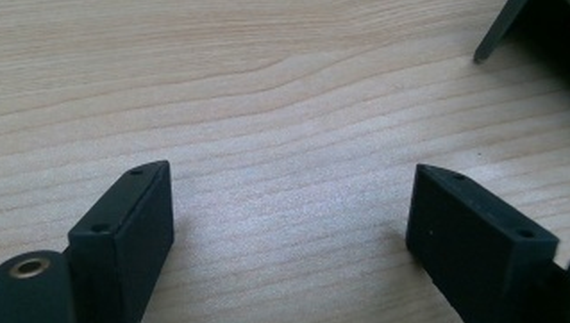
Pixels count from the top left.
From the spot at (342, 145), how far is the spot at (40, 147) (inches)? Tell me briefly. Answer: My estimate is 3.8 in.
So is the spot at (270, 120) further from the camera than 8 in, would you say? Write 1 for yes and 0 for no. Answer: 0
I'd like to know which is nearer the camera: the spot at (184, 288) or the spot at (402, 182). Tell me briefly. Answer: Closer: the spot at (184, 288)
camera to the spot at (342, 145) distance pls
Measure in inches. Tell me briefly. Answer: 5.0 in.
What is the distance between the camera and the spot at (40, 147) (inches)? Tell me briefly. Answer: About 4.6 in from the camera.
What depth does the camera see the spot at (41, 86) at (inches)? Tell me briefly. Answer: Its depth is about 5.1 in.
Distance of the spot at (168, 140) relative to the spot at (270, 120) (inches)? Tell me briefly. Answer: Just about 1.3 in.
In this picture, how far from the camera is the spot at (168, 140) (inches)? Tell me briefly. Answer: Maybe 4.8 in.
